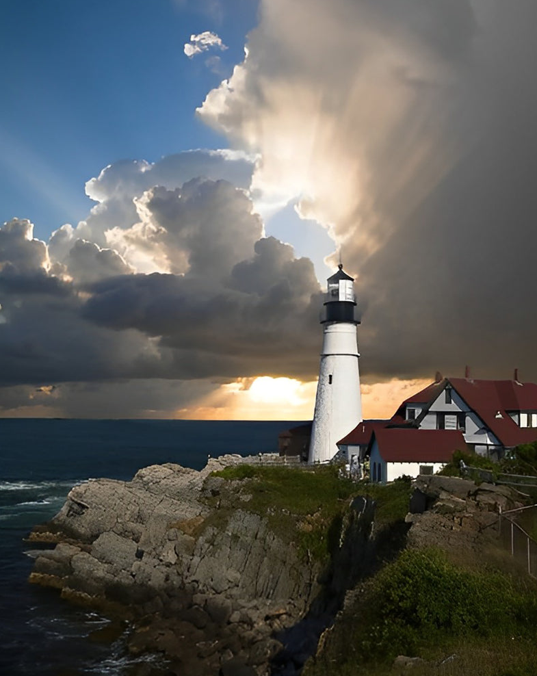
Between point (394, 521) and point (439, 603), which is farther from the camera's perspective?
point (394, 521)

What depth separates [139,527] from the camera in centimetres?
3957

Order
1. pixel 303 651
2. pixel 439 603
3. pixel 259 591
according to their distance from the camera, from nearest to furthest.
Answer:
pixel 439 603, pixel 303 651, pixel 259 591

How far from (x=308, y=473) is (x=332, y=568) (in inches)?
414

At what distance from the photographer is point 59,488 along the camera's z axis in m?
73.8

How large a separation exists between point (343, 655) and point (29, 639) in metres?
19.2

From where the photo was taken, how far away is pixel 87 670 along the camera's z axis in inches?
1008

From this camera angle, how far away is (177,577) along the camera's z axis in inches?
1317

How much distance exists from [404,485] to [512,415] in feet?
47.1

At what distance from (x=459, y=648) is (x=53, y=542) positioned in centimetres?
3792

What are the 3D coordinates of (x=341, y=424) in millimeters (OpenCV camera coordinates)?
(5645, 6757, 48524)

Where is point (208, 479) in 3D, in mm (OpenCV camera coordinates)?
(-4136, 9737, 42970)

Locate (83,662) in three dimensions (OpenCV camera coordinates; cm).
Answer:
(-783, 1373, 2646)

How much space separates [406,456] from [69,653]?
21113 mm

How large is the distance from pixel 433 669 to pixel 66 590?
26.4 m

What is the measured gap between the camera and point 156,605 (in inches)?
1229

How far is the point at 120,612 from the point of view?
31585 millimetres

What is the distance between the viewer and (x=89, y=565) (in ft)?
117

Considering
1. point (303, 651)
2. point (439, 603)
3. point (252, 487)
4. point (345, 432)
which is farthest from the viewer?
point (345, 432)

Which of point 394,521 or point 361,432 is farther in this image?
point 361,432

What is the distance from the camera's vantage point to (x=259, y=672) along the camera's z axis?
2430 centimetres

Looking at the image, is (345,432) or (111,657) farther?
(345,432)

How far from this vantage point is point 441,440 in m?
39.1
